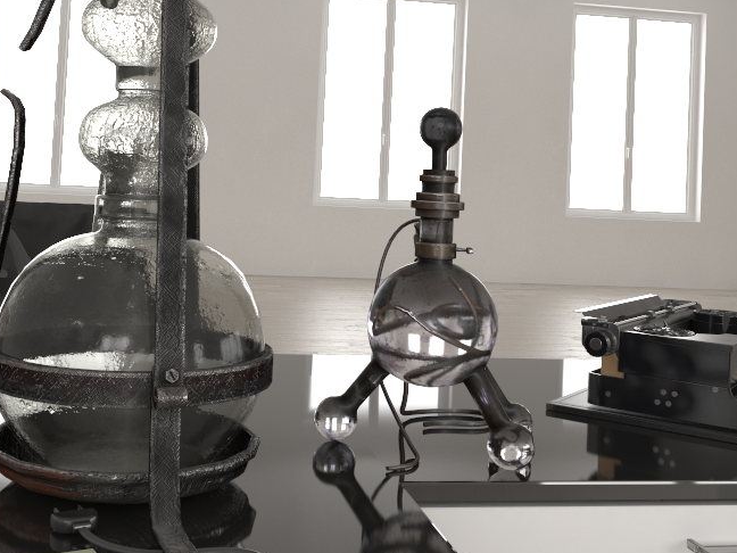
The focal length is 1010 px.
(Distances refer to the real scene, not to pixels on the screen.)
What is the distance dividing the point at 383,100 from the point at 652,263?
12.8 ft

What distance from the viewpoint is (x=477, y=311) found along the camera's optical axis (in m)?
0.89

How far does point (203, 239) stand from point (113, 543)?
11.0m

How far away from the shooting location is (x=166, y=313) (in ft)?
2.27

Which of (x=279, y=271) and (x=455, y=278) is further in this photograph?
(x=279, y=271)

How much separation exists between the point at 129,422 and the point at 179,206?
151 millimetres

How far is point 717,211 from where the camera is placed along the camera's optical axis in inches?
506

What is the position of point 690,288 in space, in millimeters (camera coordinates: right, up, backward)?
(3997, -125, -12853)

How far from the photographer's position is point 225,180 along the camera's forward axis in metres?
11.4

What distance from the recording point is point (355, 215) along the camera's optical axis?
11.8 m

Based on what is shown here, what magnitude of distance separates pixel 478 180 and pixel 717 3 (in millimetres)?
3863

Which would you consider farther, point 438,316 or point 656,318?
point 656,318

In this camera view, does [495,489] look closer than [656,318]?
Yes

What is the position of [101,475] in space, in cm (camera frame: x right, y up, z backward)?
(-18, -13, -70)

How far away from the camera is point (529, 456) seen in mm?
882

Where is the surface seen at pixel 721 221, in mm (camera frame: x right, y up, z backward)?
(4417, 708, -12861)

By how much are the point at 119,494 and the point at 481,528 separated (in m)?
0.31

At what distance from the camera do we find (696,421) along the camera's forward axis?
1.08 meters

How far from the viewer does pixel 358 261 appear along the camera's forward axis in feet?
39.0

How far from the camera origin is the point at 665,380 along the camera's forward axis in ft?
3.58

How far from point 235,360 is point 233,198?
1088 centimetres

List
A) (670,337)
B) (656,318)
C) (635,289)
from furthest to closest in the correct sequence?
(635,289) → (656,318) → (670,337)

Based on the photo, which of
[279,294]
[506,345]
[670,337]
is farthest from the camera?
[279,294]
